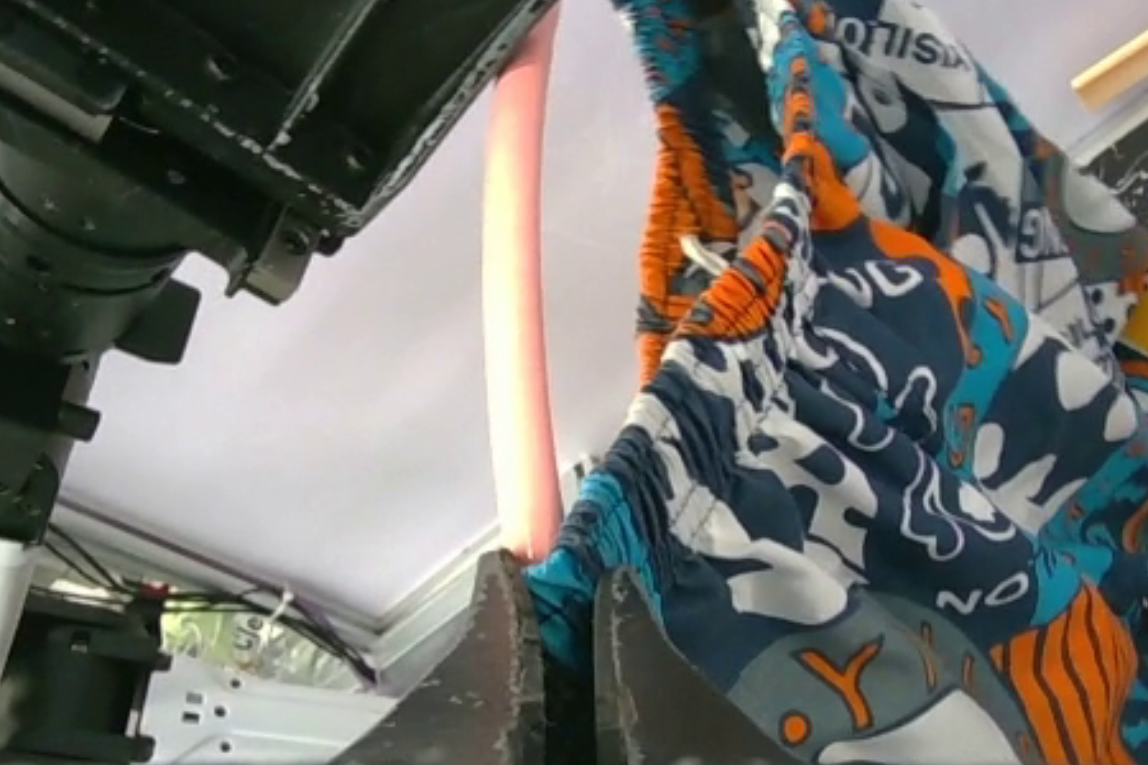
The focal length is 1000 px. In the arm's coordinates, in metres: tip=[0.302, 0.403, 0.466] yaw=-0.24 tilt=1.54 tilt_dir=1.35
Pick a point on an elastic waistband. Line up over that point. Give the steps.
Elastic waistband: at (644, 457)
Spot straight below the gripper: (577, 571)
Error right in the picture ≈ 0.014 m
Error up in the picture ≈ 0.015 m
Picture right, in the arm's axes = (cos(yaw), sin(yaw)) = (cos(-0.24), sin(-0.24)) = (0.971, -0.238)
Picture up, in the arm's axes = (-sin(yaw), cos(yaw)) = (0.238, 0.971)
Move = error right × picture right + error up × picture up = 0.014 × (0.971, -0.238) + 0.015 × (0.238, 0.971) = (0.017, 0.011) m
Target = tip + move = (0.302, 0.403) + (0.017, 0.011) = (0.319, 0.414) m
Length of the move = √(0.017² + 0.011²) = 0.02025 m
Lined up already (within 0.02 m)? 0.02025 ≥ 0.02, so no
